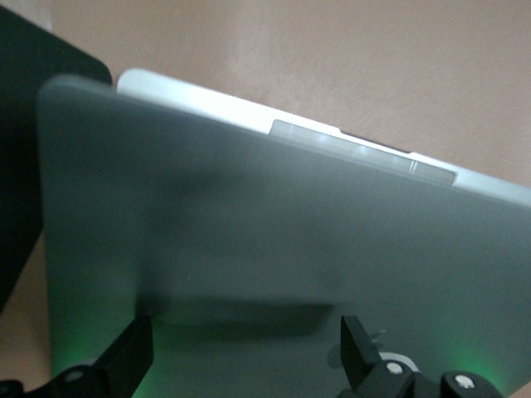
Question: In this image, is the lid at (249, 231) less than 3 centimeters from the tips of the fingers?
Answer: No

